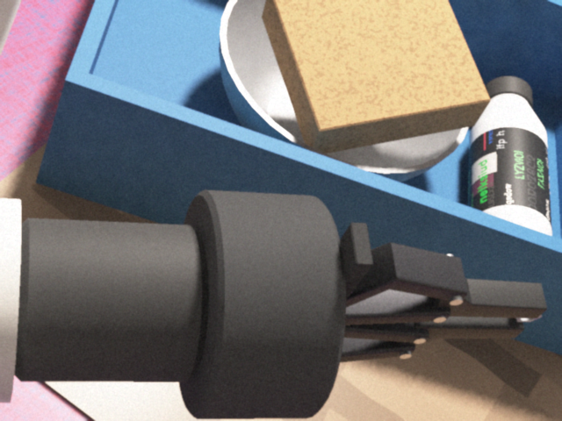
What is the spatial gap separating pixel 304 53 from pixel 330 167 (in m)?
0.067

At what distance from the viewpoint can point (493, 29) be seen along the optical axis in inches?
25.49

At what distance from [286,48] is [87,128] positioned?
0.358 ft

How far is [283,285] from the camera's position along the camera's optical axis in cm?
34.2

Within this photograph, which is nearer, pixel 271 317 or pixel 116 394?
pixel 271 317

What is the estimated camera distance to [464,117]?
0.531 metres

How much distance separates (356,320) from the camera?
0.379 metres

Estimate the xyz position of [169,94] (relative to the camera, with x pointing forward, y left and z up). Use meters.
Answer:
(0.574, 0.060, 0.063)

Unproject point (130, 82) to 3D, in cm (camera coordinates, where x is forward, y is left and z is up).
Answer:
(56.9, 8.1, 6.9)

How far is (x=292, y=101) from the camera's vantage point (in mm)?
529

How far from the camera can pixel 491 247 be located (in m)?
0.507

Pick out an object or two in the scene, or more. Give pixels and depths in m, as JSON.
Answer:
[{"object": "bottle", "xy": [510, 158], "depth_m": 0.577}]

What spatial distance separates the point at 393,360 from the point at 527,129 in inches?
6.31

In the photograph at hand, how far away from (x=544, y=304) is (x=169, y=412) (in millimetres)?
172

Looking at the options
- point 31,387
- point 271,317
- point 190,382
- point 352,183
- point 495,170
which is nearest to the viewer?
point 271,317

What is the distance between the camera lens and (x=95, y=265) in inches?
13.38

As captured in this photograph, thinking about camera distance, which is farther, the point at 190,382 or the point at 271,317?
the point at 190,382

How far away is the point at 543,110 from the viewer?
26.85 inches
